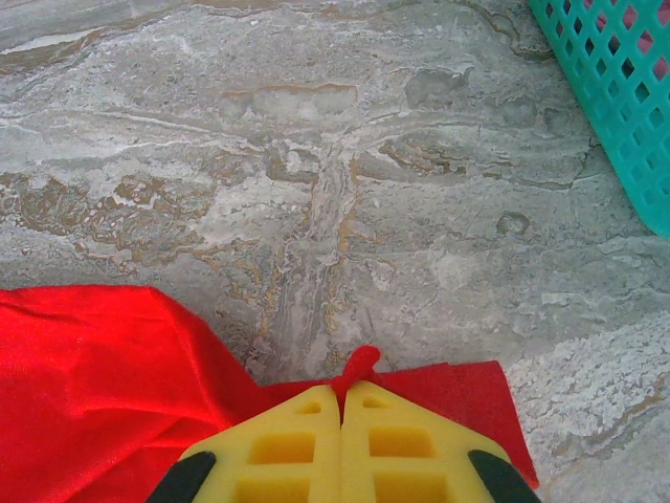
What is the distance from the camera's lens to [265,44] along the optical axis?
0.213 m

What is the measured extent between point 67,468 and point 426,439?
0.160m

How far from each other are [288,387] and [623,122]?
0.170 metres

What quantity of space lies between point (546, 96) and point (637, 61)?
5.8cm

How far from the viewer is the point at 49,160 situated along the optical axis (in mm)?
204

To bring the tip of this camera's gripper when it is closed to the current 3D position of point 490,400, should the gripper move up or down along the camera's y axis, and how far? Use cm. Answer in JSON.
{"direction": "down", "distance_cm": 2.4}

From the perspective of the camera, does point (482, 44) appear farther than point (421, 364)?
Yes

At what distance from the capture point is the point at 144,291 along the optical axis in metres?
0.171

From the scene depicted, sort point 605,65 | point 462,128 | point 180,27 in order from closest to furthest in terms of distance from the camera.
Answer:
point 605,65
point 462,128
point 180,27

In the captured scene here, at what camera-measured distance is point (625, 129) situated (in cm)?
15.9

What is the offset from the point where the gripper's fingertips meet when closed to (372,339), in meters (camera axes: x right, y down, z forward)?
(0.014, 0.001, 0.079)

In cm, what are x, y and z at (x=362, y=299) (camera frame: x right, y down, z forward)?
(1.1, 2.0, 17.7)

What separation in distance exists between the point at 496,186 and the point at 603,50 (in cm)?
6.3

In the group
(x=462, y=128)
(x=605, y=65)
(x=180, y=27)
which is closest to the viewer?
(x=605, y=65)

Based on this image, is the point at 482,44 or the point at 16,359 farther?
the point at 482,44

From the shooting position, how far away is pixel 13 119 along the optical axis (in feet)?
0.693

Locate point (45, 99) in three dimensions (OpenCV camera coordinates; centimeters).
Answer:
(-15.3, -8.1, 21.3)

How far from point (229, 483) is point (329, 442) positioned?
0.017 metres

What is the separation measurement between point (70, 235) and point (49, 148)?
0.165 ft

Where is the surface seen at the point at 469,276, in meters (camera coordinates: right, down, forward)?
(0.058, 0.010, 0.177)

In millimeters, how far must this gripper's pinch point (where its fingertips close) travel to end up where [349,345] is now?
79

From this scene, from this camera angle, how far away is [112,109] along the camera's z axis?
0.209 metres

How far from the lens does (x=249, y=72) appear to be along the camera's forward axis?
0.210 m

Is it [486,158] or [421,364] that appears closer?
[421,364]

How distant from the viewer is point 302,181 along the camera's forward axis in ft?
0.631

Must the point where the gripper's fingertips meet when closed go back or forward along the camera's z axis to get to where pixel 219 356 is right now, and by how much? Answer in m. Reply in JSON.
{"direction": "forward", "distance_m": 0.069}

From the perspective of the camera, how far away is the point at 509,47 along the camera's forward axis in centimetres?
20.4
